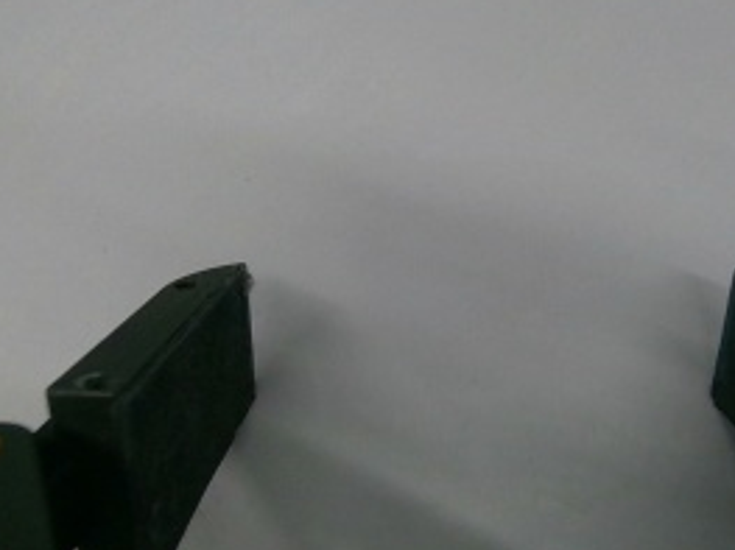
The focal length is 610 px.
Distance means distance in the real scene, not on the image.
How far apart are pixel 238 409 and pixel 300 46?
0.284 feet

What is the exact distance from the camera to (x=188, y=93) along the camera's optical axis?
13.8cm

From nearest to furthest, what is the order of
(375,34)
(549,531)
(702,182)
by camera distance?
(549,531) → (702,182) → (375,34)

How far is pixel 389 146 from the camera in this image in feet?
0.42

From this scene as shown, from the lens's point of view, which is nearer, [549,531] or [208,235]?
[549,531]

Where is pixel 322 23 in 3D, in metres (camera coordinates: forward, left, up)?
(0.145, 0.010, 0.061)

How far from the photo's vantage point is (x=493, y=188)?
12.0 centimetres

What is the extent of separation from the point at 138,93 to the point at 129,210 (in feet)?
0.10

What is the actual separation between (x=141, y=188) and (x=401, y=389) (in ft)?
0.22

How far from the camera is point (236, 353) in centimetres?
8.5

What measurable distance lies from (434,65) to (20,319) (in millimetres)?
98

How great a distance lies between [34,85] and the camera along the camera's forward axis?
143 mm

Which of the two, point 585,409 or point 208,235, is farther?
point 208,235

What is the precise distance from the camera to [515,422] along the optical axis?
98 millimetres

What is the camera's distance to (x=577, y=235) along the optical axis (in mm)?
113

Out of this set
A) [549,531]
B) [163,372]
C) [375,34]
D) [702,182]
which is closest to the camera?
[163,372]

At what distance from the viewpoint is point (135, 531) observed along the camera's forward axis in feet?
0.21

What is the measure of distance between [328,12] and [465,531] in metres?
0.12

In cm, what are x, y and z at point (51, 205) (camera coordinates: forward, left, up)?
(12.6, 6.2, 1.4)

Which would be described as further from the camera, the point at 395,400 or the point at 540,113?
the point at 540,113

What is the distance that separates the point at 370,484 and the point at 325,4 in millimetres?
113

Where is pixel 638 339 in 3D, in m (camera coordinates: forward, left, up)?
(0.103, -0.047, -0.011)

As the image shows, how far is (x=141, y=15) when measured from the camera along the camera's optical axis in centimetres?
15.1
